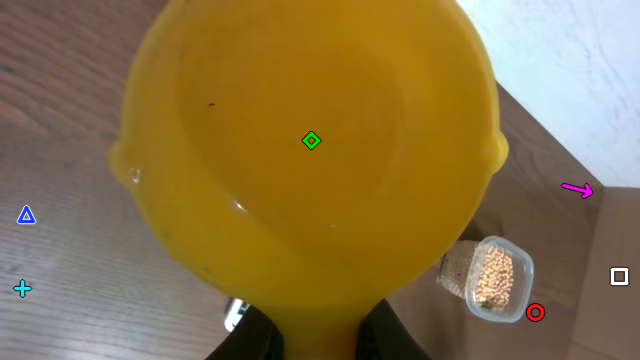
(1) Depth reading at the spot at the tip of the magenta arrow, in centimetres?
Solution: 82
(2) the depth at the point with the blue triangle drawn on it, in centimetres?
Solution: 26
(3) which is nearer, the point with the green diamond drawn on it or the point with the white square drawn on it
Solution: point with the green diamond drawn on it
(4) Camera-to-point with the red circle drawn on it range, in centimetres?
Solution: 70
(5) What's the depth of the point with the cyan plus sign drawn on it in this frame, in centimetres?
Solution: 26
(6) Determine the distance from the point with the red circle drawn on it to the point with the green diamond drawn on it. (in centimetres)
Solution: 83
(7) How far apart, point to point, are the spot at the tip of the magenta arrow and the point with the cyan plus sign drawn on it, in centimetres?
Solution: 108
